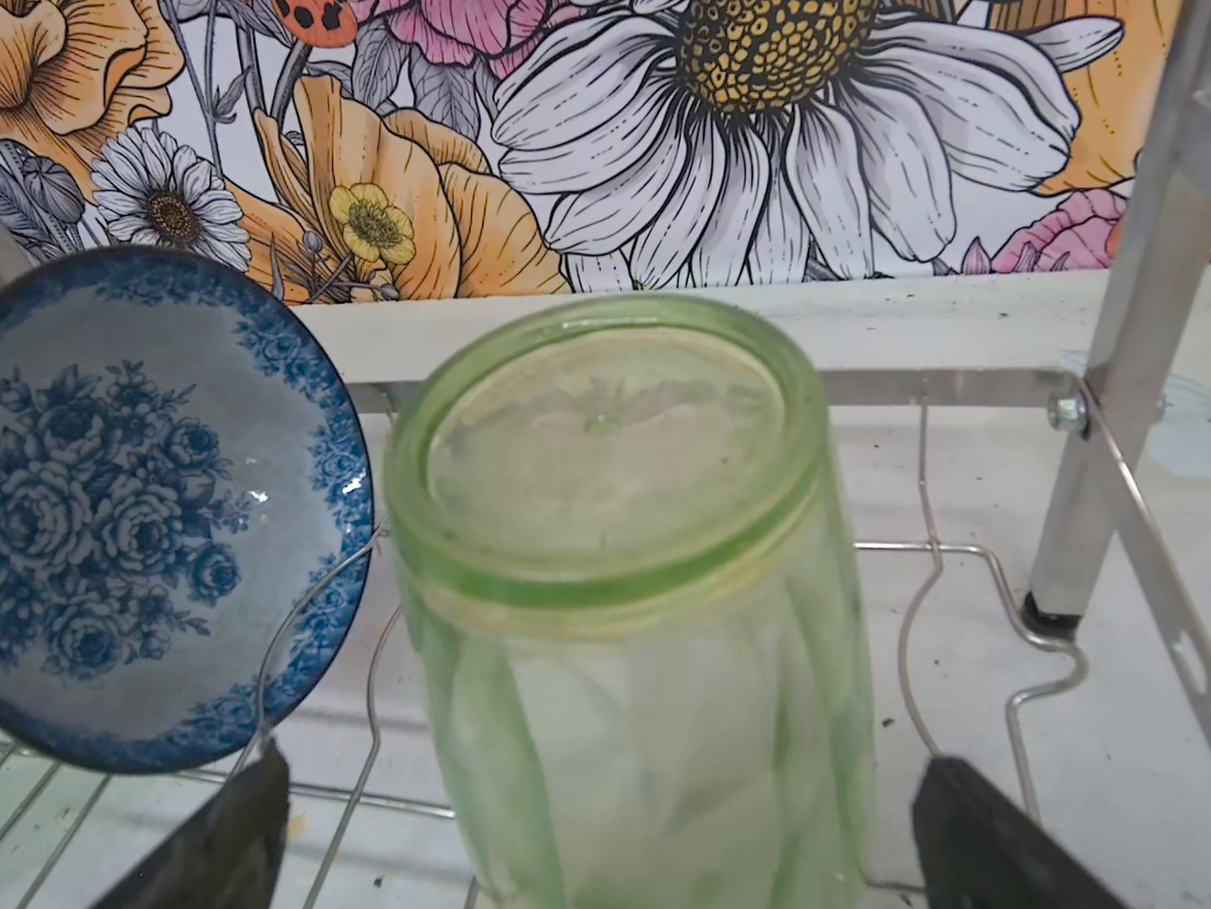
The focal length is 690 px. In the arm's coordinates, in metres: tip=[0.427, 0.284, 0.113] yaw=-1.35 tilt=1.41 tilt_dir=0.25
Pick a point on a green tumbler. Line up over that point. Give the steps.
Green tumbler: pixel (629, 606)
Spot straight below the gripper: (595, 800)
Error right in the image ≈ 0.010 m
Error up in the image ≈ 0.004 m
Image right, in the arm's axes = (cos(yaw), sin(yaw)) = (cos(-1.35), sin(-1.35)) = (0.219, -0.976)
Image up, in the arm's axes = (-sin(yaw), cos(yaw)) = (0.976, 0.219)
Move = error right · image right + error up · image up = 0.010 · (0.219, -0.976) + 0.004 · (0.976, 0.219) = (0.006, -0.009) m
New position = tip + move = (0.427, 0.284) + (0.006, -0.009) = (0.433, 0.275) m
Length of the move = √(0.006² + (-0.009)²) = 0.011 m
Already lined up (within 0.02 m)? 0.011 < 0.02, so yes
